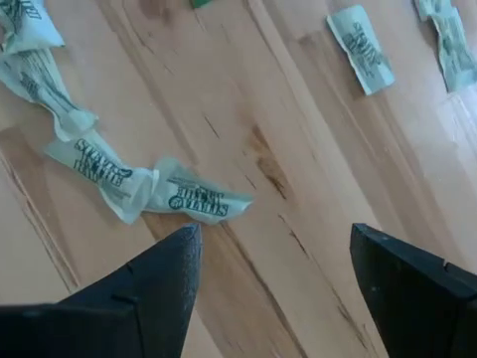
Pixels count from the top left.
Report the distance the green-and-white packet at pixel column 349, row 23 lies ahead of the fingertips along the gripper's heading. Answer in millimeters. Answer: 154 mm.
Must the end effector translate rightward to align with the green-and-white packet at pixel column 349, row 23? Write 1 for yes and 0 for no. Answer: 1
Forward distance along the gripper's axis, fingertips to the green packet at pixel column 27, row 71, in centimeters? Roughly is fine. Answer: 8 cm.
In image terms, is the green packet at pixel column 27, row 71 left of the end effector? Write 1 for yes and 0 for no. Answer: 1
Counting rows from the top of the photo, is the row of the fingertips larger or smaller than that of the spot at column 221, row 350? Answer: Smaller.
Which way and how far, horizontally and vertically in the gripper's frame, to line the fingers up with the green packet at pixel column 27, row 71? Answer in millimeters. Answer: Left by 124 mm, up by 50 mm.
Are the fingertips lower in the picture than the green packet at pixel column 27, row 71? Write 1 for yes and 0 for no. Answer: 1.
